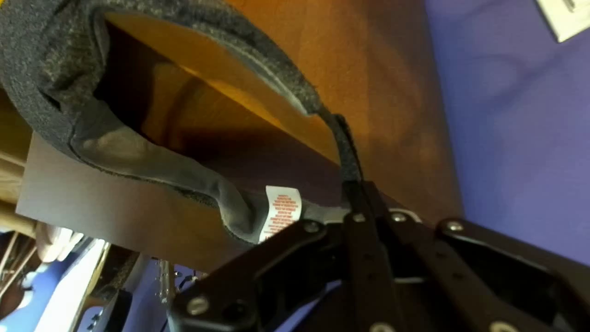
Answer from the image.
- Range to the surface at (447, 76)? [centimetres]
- 53.5 centimetres
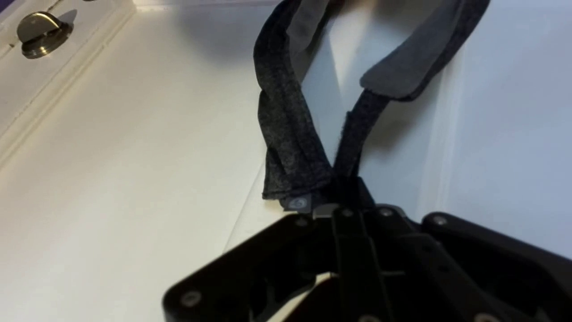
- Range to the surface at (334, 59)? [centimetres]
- 27.9 centimetres
